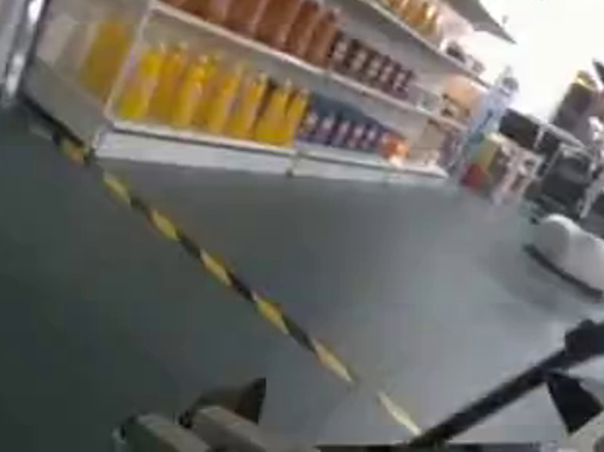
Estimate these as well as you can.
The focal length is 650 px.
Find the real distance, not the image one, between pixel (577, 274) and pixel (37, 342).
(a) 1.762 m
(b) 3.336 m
b
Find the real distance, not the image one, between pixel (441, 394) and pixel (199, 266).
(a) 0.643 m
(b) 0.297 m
a
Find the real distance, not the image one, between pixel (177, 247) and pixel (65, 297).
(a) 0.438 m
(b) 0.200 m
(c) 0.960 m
a
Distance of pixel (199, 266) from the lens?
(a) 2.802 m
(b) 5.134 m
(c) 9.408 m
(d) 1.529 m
d
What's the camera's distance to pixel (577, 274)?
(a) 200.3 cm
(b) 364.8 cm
b
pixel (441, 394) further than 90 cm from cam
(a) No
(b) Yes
b
